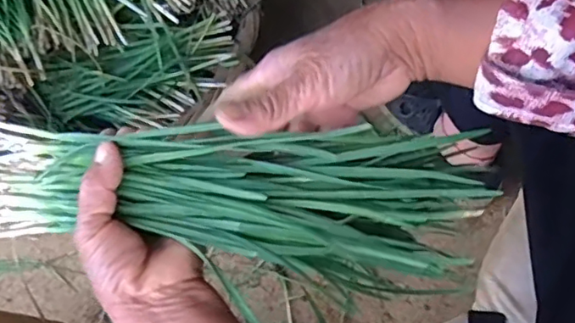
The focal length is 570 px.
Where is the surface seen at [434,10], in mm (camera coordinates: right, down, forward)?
(82, -84, 312)

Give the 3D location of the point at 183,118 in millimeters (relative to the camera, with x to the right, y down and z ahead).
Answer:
(-117, -50, 666)

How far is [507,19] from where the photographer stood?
0.982 ft

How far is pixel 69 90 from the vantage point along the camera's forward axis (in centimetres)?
64.3

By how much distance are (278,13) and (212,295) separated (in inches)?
24.90

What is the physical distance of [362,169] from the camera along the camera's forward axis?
34.6 cm

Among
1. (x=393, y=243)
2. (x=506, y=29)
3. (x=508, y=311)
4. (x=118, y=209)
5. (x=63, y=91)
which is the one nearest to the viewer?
(x=506, y=29)

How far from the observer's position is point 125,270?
35.7cm

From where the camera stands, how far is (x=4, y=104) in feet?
2.050

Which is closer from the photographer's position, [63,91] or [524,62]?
[524,62]

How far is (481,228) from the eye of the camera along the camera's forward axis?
750 mm

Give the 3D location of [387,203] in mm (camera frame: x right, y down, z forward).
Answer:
(60, 26, 343)

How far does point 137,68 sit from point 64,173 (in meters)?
0.267

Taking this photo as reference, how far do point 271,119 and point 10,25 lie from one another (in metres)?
0.409

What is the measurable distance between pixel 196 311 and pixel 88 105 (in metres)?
0.373

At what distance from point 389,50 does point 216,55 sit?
36.7 centimetres

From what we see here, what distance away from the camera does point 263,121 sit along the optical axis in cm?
32.0

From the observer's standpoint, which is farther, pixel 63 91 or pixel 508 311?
pixel 63 91

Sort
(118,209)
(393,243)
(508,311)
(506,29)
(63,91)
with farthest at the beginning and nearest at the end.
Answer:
(63,91), (508,311), (118,209), (393,243), (506,29)

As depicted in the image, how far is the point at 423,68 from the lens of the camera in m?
0.334

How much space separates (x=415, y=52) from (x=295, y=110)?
7.7cm

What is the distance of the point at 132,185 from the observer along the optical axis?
37.9cm

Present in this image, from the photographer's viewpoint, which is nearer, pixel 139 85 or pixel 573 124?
pixel 573 124
